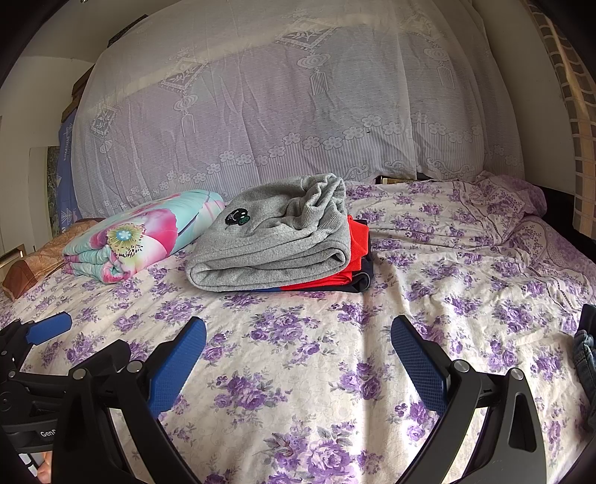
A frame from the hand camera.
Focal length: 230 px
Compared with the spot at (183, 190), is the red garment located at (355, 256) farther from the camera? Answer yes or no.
No

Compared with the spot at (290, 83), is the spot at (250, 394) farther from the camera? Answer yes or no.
No

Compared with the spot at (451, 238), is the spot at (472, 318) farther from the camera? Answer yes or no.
No

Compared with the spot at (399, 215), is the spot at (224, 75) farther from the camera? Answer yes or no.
Yes

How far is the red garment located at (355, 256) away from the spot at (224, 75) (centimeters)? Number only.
71.2

